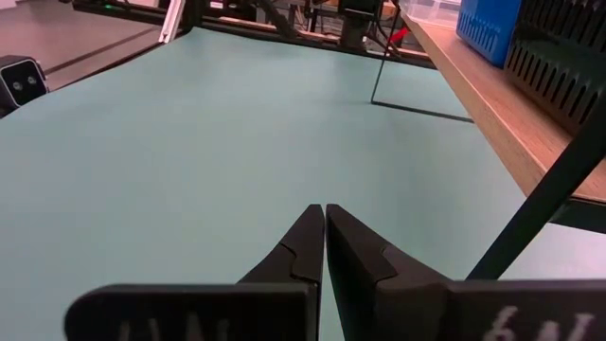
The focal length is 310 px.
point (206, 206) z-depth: 0.258 meters
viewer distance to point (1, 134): 0.294 meters
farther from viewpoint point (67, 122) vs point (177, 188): Point (67, 122)
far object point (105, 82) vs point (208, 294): Point (105, 82)
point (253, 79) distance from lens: 0.486 meters
